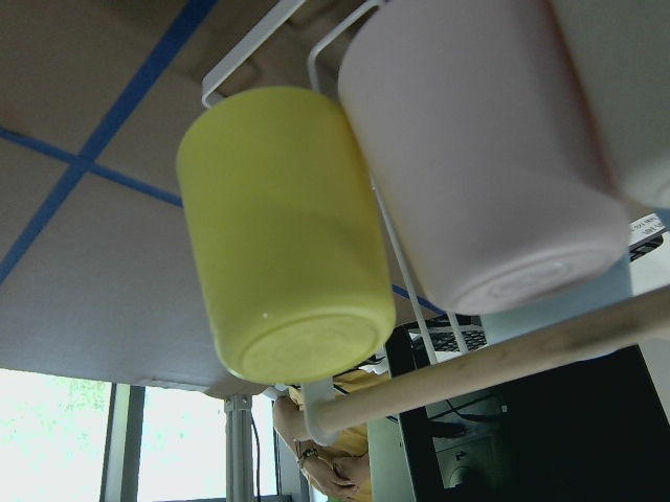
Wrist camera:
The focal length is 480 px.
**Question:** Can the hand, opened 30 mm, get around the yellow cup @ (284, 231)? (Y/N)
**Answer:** N

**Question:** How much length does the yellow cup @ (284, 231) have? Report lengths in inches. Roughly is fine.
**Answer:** Probably 4 in.

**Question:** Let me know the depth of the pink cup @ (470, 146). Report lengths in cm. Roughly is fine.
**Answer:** Close to 12 cm.

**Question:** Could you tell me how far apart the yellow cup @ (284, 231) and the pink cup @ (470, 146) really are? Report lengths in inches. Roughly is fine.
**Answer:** The distance is about 2 in.

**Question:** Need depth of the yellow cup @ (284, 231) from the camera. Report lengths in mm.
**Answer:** 141 mm or so.

